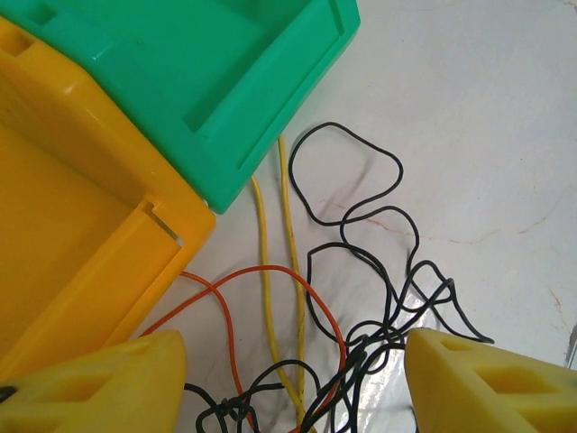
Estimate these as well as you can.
How far is point (511, 79) from where the picture was taken? Round it. I'd estimate 22 cm.
Depth of point (35, 379) from the viewer? Round it. I'd estimate 7 cm.
What's the distance to point (274, 150) from the camera position? Round it. 18 cm, roughly.
Distance, point (511, 79) to point (372, 65)? Round it. Approximately 9 cm.
Work out which of point (334, 330) and point (429, 391) is closer to the camera. Point (429, 391), it seems.
Please give distance of point (334, 330) from point (262, 396). Round it. Around 4 cm.
